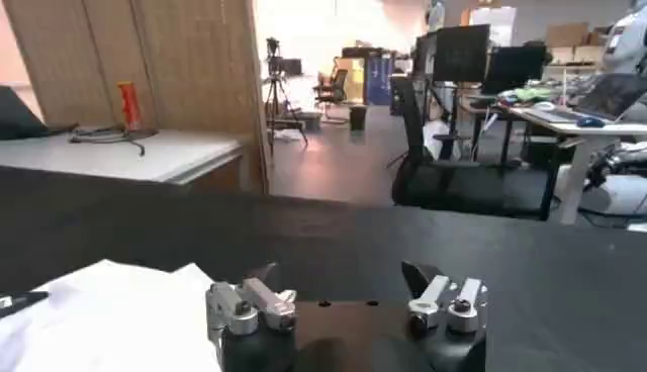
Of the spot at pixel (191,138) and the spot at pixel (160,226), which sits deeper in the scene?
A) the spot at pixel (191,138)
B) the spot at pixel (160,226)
A
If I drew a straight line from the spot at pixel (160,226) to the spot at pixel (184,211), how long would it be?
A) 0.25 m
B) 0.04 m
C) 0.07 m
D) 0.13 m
C
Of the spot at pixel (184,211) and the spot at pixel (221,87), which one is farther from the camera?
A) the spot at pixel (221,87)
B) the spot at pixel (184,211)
A
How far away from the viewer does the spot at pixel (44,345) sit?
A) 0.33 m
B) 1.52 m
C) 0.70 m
A
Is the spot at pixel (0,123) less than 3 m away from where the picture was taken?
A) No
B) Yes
B
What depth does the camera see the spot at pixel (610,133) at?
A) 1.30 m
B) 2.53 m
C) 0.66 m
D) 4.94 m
A
